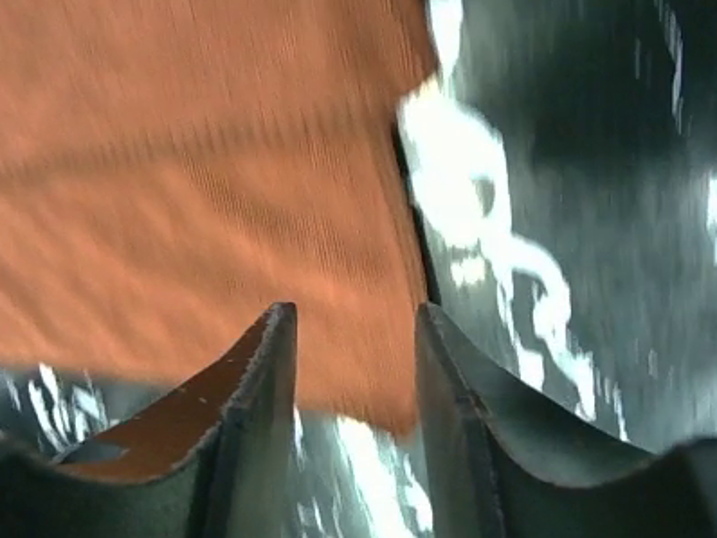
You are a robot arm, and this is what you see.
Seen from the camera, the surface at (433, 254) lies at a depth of 0.20 metres.
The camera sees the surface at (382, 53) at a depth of 0.17 metres.
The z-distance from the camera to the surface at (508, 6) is 0.15 metres.
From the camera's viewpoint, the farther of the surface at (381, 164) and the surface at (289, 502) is the surface at (289, 502).
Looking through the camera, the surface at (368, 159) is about 0.18 metres away.
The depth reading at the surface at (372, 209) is 0.19 metres.
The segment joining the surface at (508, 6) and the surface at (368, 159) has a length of 0.05 metres.
